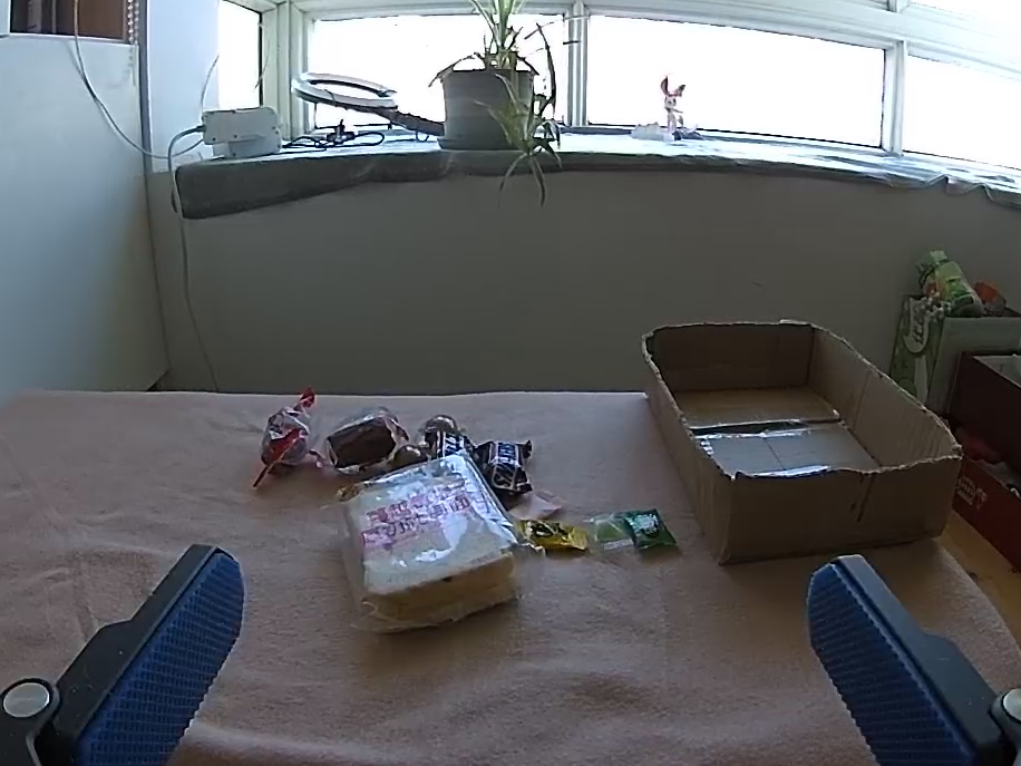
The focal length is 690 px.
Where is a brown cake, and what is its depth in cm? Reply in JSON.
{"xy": [367, 440], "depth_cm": 48.0}
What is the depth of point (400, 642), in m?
0.32
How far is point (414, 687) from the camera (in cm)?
29.3
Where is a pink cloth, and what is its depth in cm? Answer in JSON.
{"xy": [71, 550], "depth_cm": 36.2}
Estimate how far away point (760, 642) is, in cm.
31.4
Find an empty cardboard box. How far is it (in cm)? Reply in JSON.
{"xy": [796, 438], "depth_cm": 51.5}
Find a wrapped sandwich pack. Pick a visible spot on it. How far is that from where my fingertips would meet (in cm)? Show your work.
Where the fingertips would meet: at (527, 549), depth ~ 12.9 cm
Wrapped sandwich pack: at (430, 550), depth ~ 34.2 cm
Ahead = object depth - fingertip depth = 34.2 - 12.9 = 21.3 cm
Right of the fingertips ~ -4.8 cm
Down from the fingertips ~ 6.1 cm
Total distance = sqrt(ahead**2 + right**2 + down**2) = sqrt(21.3**2 + (-4.8)**2 + 6.1**2) = 22.7 cm
